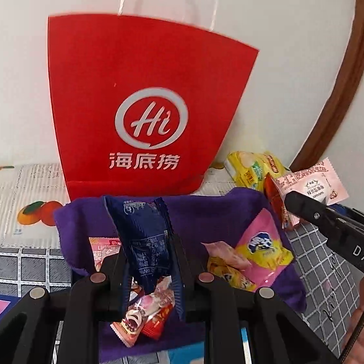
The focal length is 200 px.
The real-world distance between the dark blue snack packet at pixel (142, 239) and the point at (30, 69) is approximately 30.5 cm.
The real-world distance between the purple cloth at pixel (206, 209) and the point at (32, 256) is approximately 27.7 cm.
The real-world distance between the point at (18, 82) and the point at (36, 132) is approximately 10.2 cm.
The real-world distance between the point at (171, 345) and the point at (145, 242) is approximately 14.8 cm.
